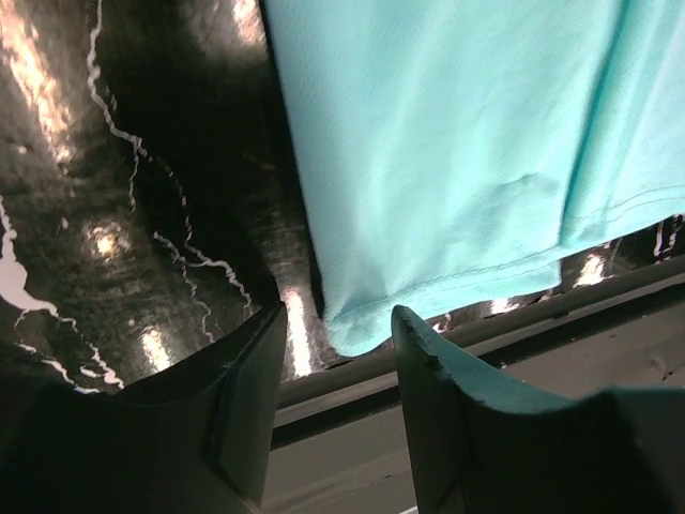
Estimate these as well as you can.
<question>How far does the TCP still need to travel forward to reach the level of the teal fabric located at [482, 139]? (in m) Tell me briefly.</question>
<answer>Approximately 0.040 m.</answer>
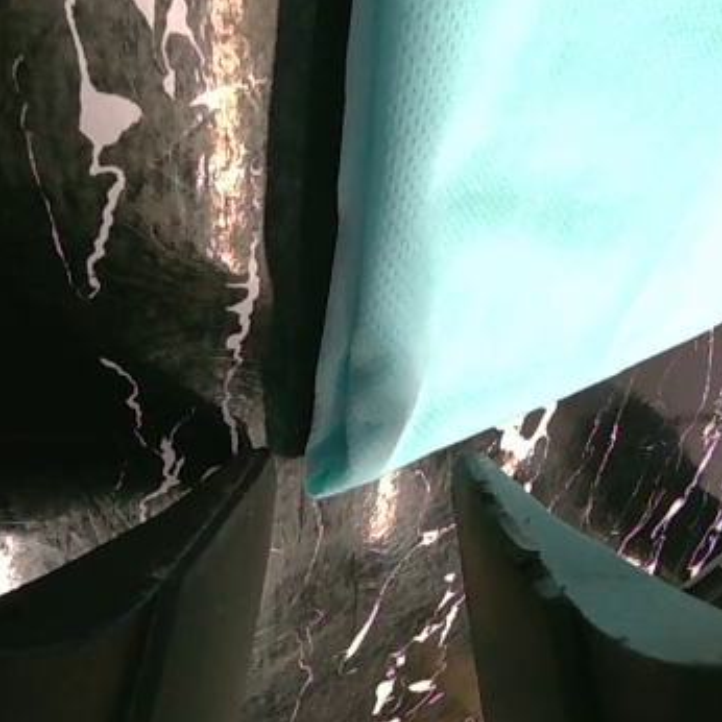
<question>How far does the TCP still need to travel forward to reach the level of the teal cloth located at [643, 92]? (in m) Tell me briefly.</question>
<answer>Approximately 0.060 m.</answer>
